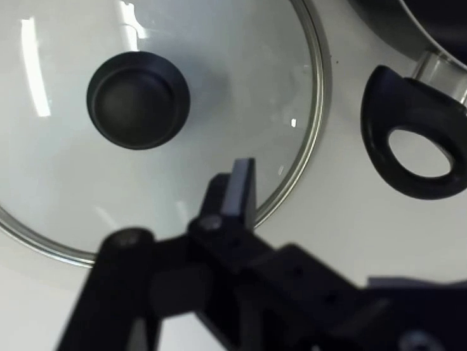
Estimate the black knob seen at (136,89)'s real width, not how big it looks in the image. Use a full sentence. A gripper closing on the black knob seen at (136,89) needs an opening of about 2.2 inches.
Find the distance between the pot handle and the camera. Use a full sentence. Looking through the camera, the pot handle is about 9.6 inches away.
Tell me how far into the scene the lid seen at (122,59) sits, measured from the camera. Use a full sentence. The camera's distance to the lid seen at (122,59) comes out to 10.5 inches.
